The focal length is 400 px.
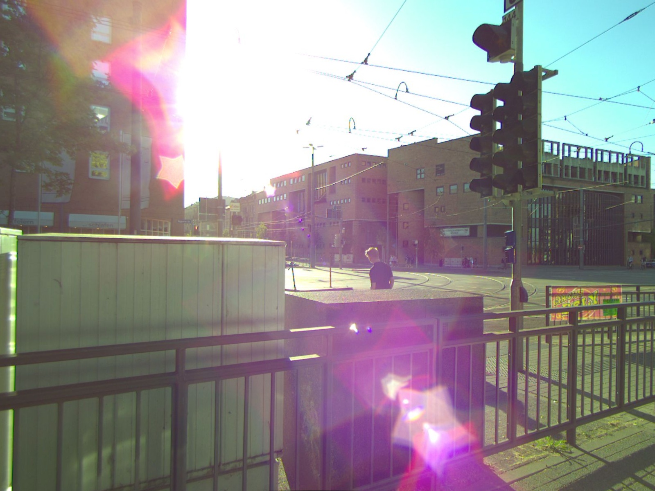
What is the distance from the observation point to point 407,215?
7419 centimetres

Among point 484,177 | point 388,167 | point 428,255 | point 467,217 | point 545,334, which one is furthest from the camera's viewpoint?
point 388,167

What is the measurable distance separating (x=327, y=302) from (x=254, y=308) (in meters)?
2.31

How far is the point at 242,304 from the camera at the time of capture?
11614 millimetres

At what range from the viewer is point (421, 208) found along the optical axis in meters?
74.0

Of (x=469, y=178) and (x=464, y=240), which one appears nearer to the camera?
(x=469, y=178)

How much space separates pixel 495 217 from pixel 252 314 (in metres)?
60.3

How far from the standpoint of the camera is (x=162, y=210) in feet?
87.8

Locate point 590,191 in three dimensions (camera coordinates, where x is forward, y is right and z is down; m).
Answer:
(67.54, 43.18, -8.59)

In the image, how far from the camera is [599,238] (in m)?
68.4

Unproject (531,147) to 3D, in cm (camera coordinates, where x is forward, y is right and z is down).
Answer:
(455, 227, -105)

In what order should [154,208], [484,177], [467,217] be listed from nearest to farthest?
[484,177] < [154,208] < [467,217]

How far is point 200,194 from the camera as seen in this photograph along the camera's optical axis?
3202 centimetres

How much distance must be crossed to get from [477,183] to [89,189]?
84.3 ft

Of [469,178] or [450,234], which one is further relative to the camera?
[450,234]

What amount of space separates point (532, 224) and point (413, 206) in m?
19.5

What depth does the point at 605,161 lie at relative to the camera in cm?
7402

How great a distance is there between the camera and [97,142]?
12.3 meters

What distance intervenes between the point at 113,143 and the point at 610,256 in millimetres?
80153

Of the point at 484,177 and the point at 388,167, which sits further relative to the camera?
the point at 388,167

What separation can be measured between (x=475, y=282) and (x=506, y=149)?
1801cm

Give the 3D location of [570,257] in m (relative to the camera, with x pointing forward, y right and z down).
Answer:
(66.07, 39.18, 1.94)

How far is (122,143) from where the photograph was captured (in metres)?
13.1
